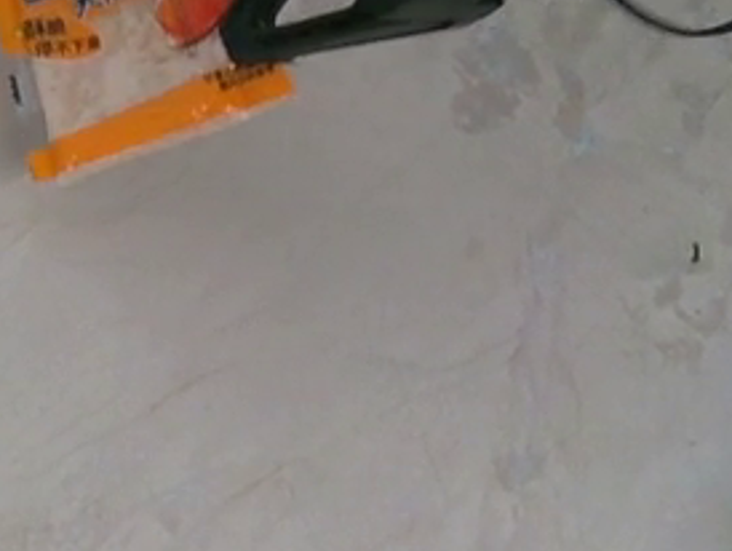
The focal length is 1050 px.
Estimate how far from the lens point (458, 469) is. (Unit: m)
0.41 m

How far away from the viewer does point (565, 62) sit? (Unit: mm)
510 mm

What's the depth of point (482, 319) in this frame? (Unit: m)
0.44 m

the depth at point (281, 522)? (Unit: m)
0.38 m

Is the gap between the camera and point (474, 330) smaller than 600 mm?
yes

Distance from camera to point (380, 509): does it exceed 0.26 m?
yes

